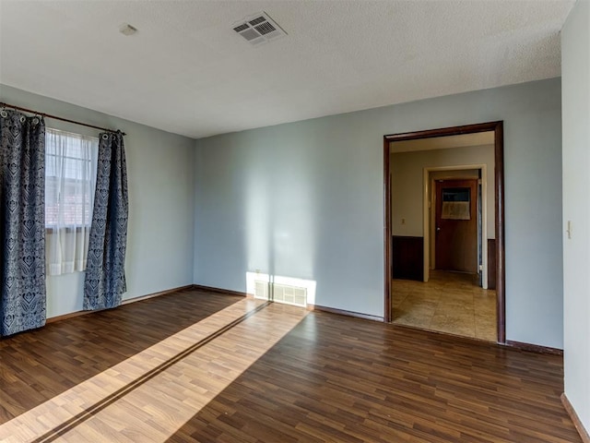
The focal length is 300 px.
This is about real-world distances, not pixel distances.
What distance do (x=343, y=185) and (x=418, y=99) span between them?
4.10 ft

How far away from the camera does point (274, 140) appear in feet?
14.2

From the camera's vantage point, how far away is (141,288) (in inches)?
172

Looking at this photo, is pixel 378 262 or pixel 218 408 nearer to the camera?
pixel 218 408

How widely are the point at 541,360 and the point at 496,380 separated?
69 centimetres

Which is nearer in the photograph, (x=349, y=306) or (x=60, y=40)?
(x=60, y=40)

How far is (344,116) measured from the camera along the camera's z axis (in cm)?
379

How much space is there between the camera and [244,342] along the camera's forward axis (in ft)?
9.62

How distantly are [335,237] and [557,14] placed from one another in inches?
107

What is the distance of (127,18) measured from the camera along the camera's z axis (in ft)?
6.50

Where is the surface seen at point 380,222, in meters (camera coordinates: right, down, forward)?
(1.00, 0.02, 3.54)

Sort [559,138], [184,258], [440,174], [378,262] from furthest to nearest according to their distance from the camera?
[440,174] > [184,258] > [378,262] > [559,138]

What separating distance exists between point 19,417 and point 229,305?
8.06ft

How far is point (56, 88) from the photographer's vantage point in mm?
3094

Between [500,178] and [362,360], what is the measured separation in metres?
2.15

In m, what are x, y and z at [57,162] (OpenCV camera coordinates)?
(-2.67, -0.66, 3.41)

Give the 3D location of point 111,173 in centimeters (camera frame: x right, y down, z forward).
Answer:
(-236, -61, 389)

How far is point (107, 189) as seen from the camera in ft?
12.4

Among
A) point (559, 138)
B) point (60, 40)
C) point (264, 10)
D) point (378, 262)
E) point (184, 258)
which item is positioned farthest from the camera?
point (184, 258)

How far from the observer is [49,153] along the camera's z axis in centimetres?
333

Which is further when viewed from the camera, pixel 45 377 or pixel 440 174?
pixel 440 174

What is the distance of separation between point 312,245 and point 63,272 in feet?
9.71

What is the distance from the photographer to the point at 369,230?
3.62m
